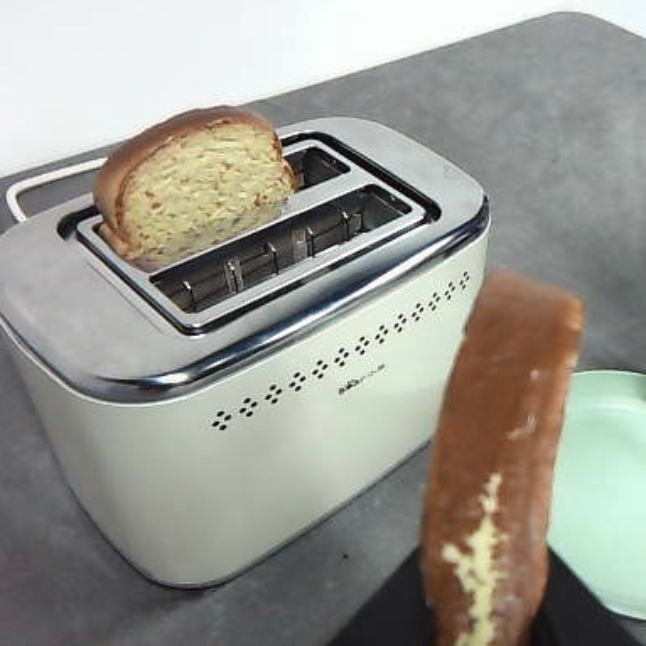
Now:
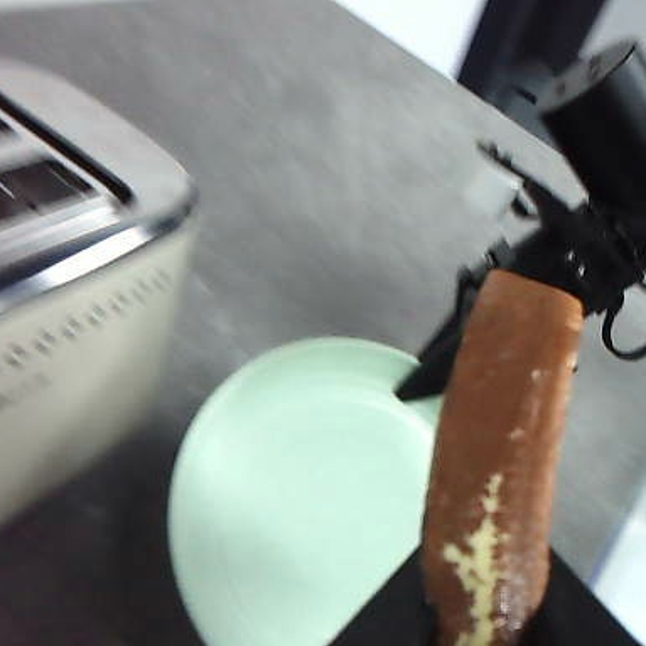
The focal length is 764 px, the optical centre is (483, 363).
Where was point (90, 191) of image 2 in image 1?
[407, 210]
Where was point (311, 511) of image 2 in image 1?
[602, 486]
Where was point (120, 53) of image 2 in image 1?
[424, 105]
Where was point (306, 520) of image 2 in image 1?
[598, 493]
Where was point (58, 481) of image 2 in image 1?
[392, 458]
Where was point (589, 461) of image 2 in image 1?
out of view
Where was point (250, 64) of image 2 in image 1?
[532, 96]
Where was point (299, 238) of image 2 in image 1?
[581, 245]
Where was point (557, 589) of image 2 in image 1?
on the gripper
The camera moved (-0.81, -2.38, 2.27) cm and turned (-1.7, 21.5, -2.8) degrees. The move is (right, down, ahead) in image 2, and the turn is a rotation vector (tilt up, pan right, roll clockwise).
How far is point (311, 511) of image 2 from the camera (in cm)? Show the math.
Same point in image 1: (602, 486)
Lens distortion: small
Without the rotation = (602, 486) rotated by (1.7, -21.5, 2.8) degrees = (306, 463)
Disparity in y = 463 - 511 = -48 px
Pixels from centre = 463 - 363 = 100 px
Depth = (focal length * move down - pixels from centre * move ahead) / disparity = (764 * (-2.38) - 100 * 2.27) / (-48) = (-1818.32 - 227) / (-48) = -2045.32 / (-48) = 42.6 cm
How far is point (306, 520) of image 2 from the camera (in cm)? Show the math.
Same point in image 1: (598, 493)
Lens distortion: small
Without the rotation = (598, 493) rotated by (1.7, -21.5, 2.8) degrees = (302, 470)
Disparity in y = 470 - 520 = -50 px
Pixels from centre = 470 - 363 = 107 px
Depth = (focal length * move down - pixels from centre * move ahead) / disparity = (764 * (-2.38) - 107 * 2.27) / (-50) = (-1818.32 - 242.89) / (-50) = -2061.21 / (-50) = 41.2 cm
